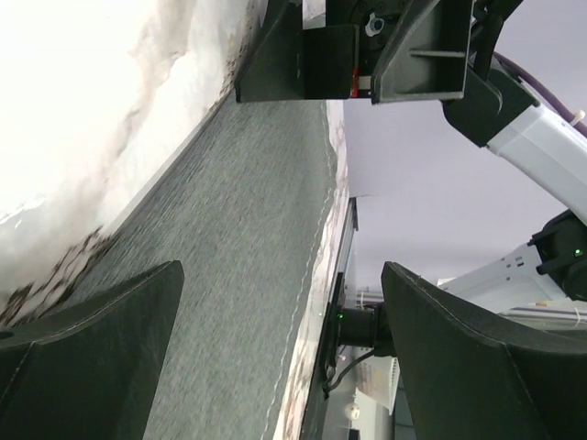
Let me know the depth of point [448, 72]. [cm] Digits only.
21.2

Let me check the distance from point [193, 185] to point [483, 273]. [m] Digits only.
0.432

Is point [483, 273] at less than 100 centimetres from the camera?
Yes.

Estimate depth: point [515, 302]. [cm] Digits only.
44.7

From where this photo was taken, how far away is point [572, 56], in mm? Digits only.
547

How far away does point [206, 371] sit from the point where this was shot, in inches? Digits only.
7.8

